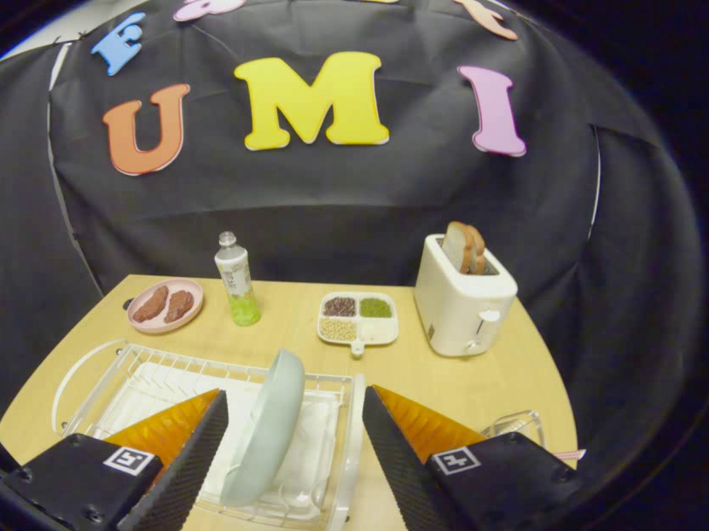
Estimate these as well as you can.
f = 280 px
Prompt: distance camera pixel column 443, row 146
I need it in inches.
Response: Approximately 23.3 in

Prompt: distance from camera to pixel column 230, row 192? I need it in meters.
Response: Approximately 0.631 m

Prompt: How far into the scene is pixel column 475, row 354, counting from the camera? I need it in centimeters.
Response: Approximately 47.9 cm

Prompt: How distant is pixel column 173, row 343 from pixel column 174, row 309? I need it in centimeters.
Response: Approximately 11.0 cm

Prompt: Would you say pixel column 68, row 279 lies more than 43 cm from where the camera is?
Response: Yes

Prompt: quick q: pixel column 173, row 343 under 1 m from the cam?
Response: Yes

